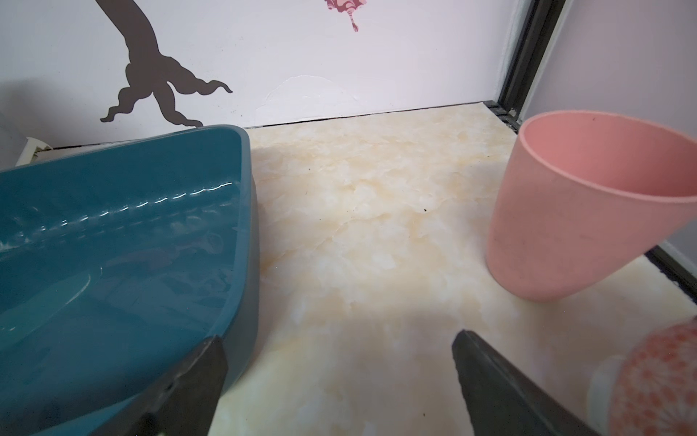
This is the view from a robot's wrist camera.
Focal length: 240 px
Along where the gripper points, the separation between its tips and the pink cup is 4.0 cm.
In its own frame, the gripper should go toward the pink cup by 11.6 cm right and 4.6 cm up.
